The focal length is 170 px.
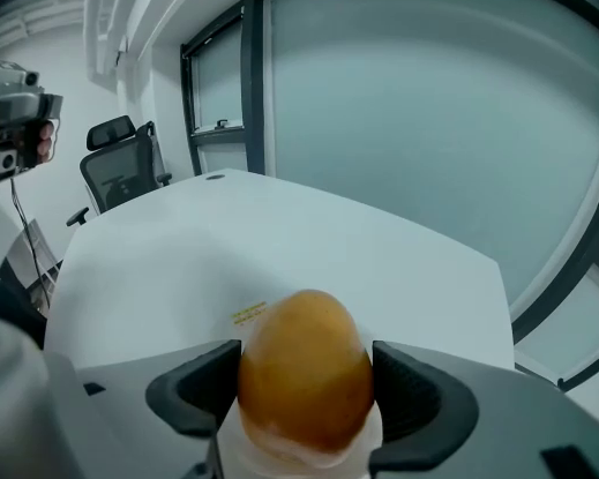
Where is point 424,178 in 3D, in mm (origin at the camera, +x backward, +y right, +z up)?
(-616, 511, 266)

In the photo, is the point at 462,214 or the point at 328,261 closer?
the point at 328,261

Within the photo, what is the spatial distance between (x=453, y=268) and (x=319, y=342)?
28.6 centimetres

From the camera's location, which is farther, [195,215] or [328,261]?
[195,215]

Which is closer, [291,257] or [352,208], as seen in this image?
[291,257]

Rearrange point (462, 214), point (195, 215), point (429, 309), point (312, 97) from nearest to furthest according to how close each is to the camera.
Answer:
point (429, 309)
point (195, 215)
point (462, 214)
point (312, 97)

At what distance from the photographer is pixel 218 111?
45.62 inches

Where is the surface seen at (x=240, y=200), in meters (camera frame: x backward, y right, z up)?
(-0.417, -0.144, 0.097)

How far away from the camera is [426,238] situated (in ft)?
0.957

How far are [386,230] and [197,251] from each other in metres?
0.331

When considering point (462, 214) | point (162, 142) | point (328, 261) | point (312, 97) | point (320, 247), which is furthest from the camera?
point (162, 142)

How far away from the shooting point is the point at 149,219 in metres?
0.350

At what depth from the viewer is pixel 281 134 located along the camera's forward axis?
959 mm

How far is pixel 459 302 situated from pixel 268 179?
0.571 metres

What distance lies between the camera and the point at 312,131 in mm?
835

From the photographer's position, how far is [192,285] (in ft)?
0.656

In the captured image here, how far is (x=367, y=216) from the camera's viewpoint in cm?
35.5

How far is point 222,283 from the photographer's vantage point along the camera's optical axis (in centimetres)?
20.4

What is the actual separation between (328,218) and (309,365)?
0.300 metres

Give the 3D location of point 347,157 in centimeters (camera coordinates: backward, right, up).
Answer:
(-79.0, 22.8, 39.7)

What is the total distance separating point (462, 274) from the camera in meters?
0.211

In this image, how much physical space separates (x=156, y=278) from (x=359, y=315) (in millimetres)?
272

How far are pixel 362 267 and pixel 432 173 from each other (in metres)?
0.654
